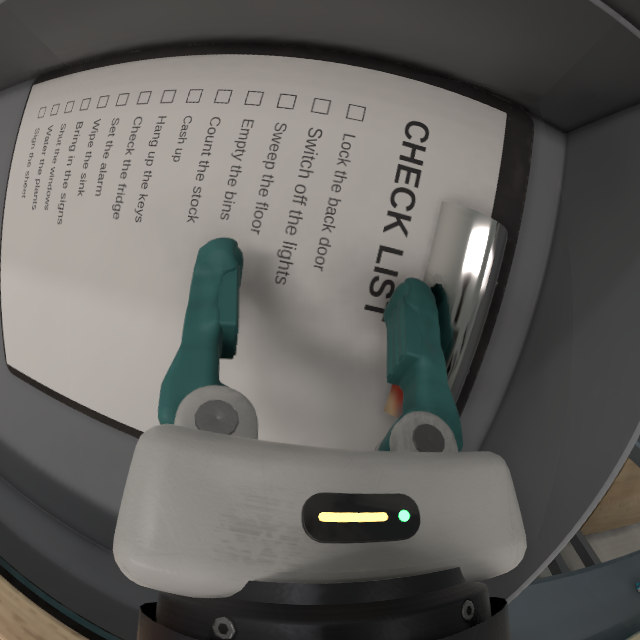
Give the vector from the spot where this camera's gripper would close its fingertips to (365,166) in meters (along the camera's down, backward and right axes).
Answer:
(-0.050, -0.002, 0.020)

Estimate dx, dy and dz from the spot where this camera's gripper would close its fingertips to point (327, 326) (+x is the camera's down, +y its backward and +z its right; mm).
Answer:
(17, -20, 4)

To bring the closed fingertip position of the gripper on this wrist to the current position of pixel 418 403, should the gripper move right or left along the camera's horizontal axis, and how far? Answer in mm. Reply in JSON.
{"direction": "right", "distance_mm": 28}

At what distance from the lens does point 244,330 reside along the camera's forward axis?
0.145 metres

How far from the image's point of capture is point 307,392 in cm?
15.0

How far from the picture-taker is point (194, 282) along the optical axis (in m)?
0.094

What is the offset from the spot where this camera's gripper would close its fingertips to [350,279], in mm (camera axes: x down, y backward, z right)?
(-3, -14, 14)

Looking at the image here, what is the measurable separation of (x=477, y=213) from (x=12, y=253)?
0.904ft

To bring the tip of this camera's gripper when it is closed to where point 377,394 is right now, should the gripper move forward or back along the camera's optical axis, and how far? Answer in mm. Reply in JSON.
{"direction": "forward", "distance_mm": 26}

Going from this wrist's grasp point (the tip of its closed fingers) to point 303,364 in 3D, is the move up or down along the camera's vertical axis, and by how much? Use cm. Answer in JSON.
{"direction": "down", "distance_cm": 3.5}

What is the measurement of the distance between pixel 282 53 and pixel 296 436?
0.621 feet

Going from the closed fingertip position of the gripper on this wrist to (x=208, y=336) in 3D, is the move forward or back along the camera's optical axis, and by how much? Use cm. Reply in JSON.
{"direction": "back", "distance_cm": 4.2}

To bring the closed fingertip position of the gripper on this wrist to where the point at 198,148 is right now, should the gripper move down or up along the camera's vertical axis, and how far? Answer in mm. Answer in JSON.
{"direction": "up", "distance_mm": 64}

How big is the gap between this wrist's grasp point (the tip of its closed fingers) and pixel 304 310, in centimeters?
2.2

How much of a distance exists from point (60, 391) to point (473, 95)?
0.296 metres

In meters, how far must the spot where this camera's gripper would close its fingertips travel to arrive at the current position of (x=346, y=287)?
0.019

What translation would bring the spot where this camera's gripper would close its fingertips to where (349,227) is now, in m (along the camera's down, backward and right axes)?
(-0.024, -0.009, 0.013)

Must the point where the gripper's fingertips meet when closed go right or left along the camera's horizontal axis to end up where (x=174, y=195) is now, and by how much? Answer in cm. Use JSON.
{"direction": "left", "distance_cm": 6.7}

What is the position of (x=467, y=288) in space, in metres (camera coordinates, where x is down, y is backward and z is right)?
(-0.013, -0.122, 0.060)

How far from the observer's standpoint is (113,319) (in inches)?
5.86
